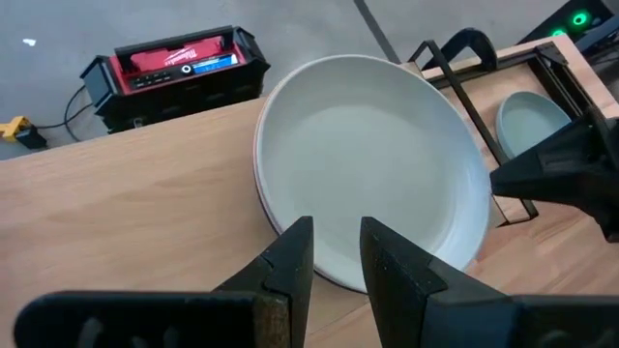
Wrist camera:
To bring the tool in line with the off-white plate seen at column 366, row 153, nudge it right.
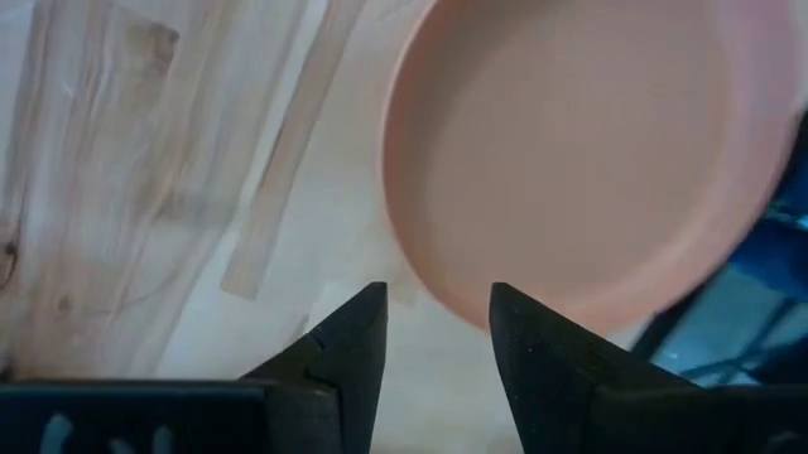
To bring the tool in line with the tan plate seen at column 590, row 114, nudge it right.
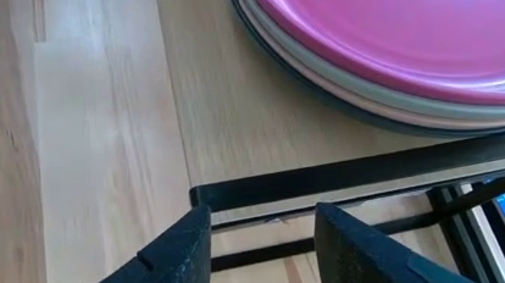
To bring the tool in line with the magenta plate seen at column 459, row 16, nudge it right.
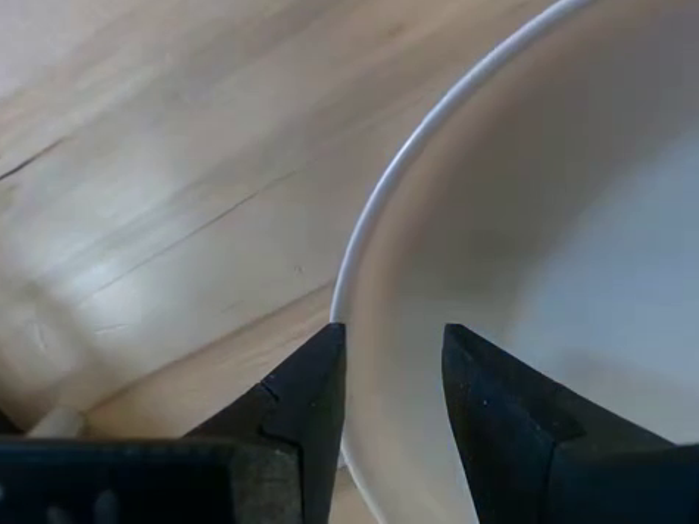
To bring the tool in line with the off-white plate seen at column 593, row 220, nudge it right.
